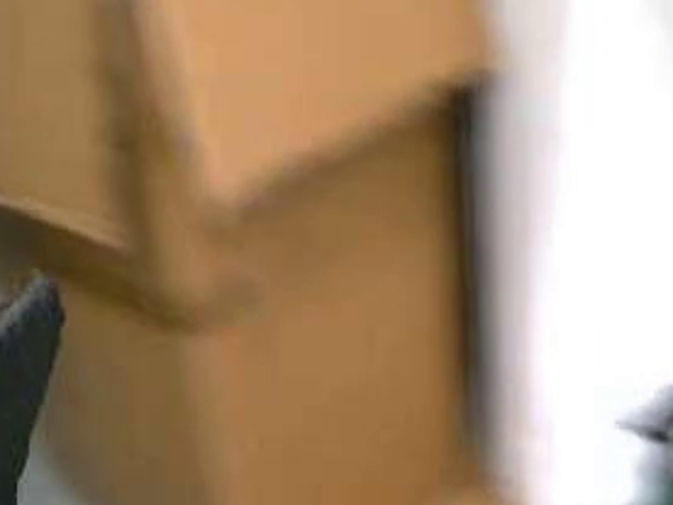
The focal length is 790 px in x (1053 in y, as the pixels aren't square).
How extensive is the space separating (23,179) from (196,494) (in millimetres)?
264

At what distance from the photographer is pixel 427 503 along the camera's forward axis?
2.997 ft

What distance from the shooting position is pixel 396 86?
726mm

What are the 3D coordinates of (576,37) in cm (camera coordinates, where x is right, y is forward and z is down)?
(20.3, 68.3, -13.7)

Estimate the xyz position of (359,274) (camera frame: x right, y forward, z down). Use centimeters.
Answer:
(2.2, 84.1, 1.8)

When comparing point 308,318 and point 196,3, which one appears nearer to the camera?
point 196,3

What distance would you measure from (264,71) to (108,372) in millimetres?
283

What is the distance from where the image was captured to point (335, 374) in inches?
33.00

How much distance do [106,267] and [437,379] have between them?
17.45 inches

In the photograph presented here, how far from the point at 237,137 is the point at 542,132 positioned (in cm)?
27.4

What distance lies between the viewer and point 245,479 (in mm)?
768

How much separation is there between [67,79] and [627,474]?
23.73 inches

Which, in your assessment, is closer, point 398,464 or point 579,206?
point 579,206

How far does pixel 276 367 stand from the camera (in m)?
0.775

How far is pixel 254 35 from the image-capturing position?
636 mm

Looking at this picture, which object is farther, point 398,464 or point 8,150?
point 398,464

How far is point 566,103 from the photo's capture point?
2.296ft

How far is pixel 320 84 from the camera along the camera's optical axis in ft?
2.208

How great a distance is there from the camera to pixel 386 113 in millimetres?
714

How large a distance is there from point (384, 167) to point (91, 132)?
1.098ft

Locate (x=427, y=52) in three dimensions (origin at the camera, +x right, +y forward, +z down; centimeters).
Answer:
(8.4, 75.3, -14.1)
